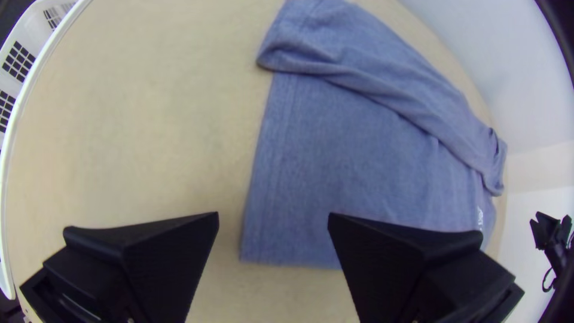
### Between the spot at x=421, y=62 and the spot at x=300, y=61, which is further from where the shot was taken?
I think the spot at x=421, y=62.

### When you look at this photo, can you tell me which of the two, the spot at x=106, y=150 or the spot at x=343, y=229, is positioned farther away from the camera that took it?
My answer is the spot at x=106, y=150.

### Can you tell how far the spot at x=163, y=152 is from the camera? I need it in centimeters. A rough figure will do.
Looks like 14 cm.

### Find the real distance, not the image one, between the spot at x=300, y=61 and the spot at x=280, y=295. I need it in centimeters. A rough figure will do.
My estimate is 20 cm.

